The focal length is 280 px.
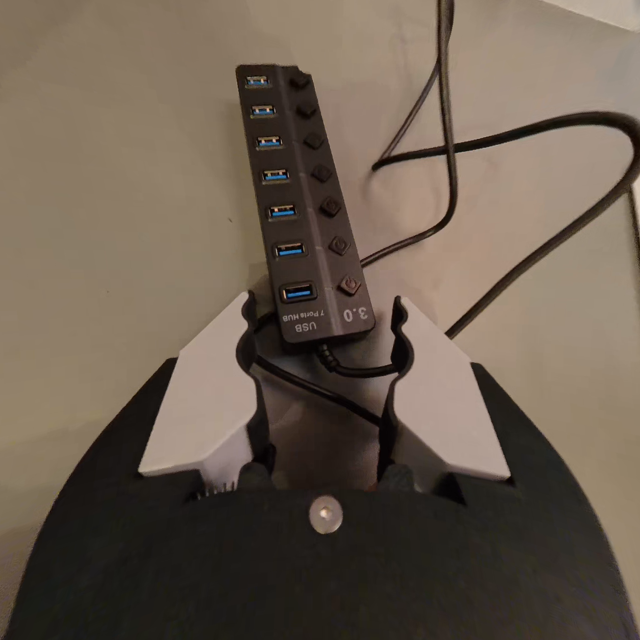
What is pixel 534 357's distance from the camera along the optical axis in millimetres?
166

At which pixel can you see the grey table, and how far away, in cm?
(100, 170), 16.1 cm

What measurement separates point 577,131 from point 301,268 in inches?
10.41

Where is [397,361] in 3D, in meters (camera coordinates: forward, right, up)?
(0.107, 0.030, -0.016)

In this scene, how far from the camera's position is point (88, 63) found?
7.02 inches

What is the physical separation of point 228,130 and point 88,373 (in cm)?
16.1

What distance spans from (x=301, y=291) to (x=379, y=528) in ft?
0.317

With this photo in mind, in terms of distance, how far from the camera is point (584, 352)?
0.171 meters

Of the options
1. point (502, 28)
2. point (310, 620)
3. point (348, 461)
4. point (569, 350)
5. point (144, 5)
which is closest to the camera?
point (310, 620)

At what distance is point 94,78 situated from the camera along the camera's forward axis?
176 mm

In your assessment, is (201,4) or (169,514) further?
(201,4)

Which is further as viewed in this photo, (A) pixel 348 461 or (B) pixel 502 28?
(B) pixel 502 28

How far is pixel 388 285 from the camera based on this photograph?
166 mm

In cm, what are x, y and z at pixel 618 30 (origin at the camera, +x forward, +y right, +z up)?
(26.3, 28.4, 27.4)

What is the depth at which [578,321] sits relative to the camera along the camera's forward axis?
0.577ft

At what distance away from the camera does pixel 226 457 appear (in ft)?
0.213

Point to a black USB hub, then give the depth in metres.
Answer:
[301, 206], 0.140 metres

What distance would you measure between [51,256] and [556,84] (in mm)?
384

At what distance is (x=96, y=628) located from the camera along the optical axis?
0.038m
